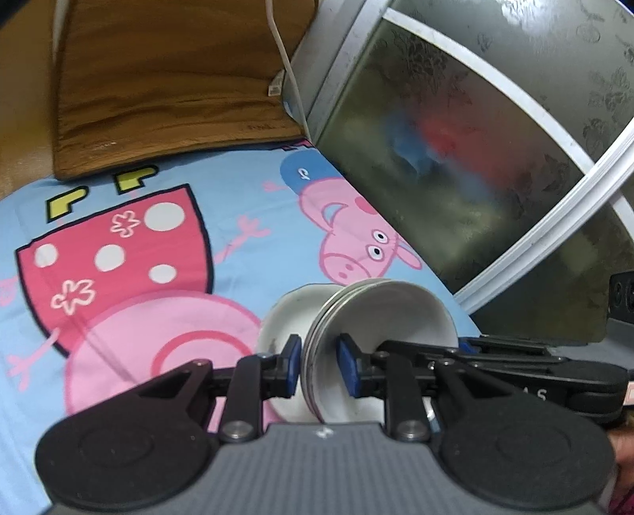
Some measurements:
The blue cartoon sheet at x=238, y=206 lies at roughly 11.6 inches from the camera.
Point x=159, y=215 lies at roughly 9.9 inches from the camera.
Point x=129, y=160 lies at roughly 10.0 inches from the camera.
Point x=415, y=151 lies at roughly 17.7 inches from the camera.
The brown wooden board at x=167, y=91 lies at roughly 12.0 inches from the camera.
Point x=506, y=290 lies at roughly 14.8 inches from the camera.
